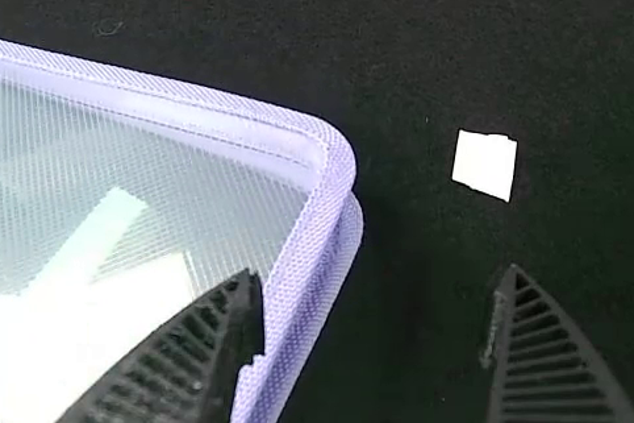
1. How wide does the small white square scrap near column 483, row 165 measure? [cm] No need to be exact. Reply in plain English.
The small white square scrap near column 483, row 165 is roughly 2 centimetres across.
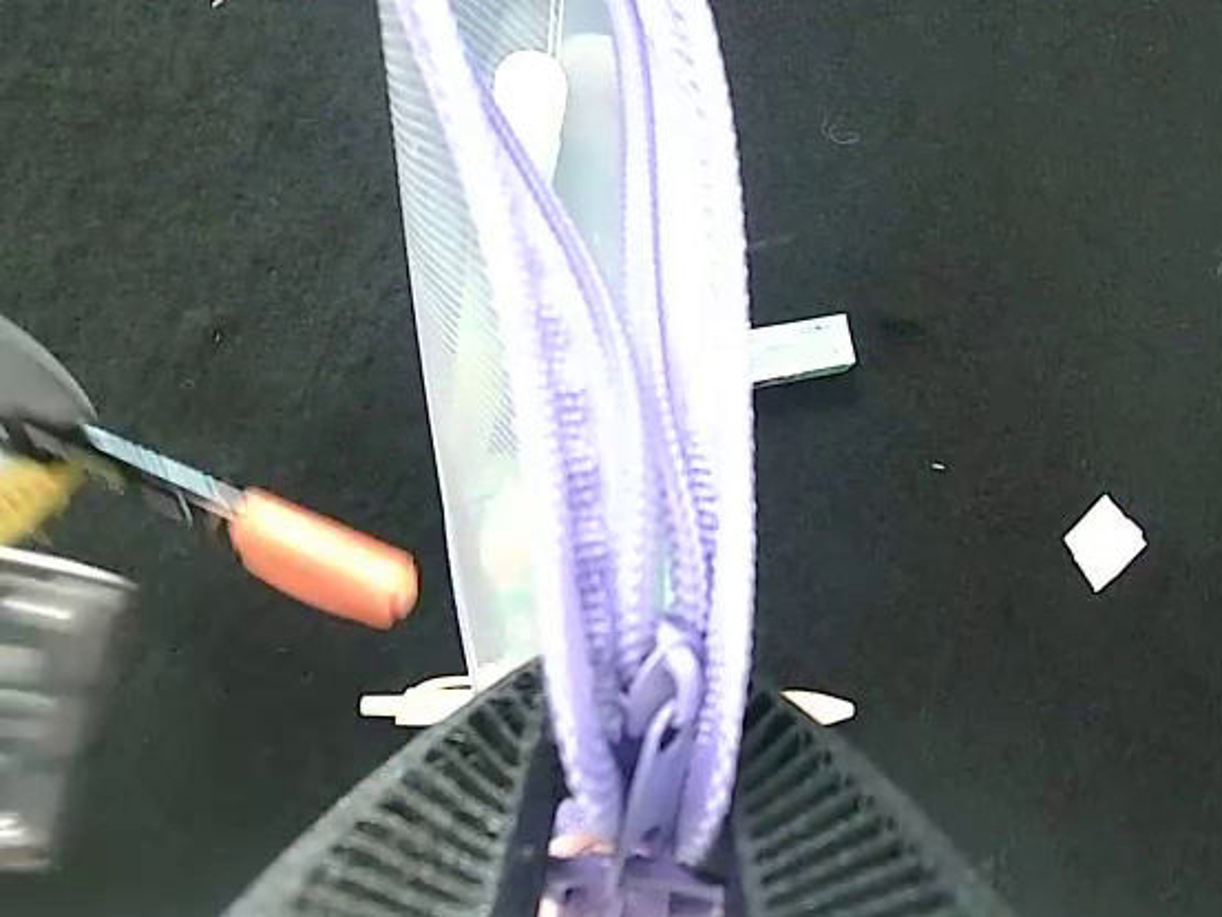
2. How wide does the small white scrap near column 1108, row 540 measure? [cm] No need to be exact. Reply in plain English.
The small white scrap near column 1108, row 540 is roughly 2 centimetres across.
